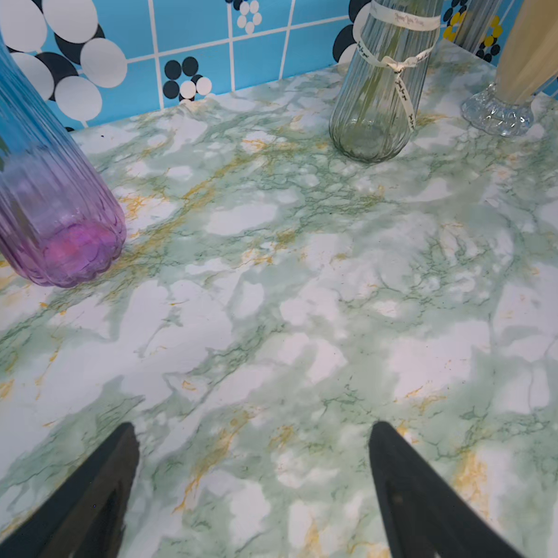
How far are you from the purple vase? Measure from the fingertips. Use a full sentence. The purple vase is located 0.238 m from the end effector's fingertips.
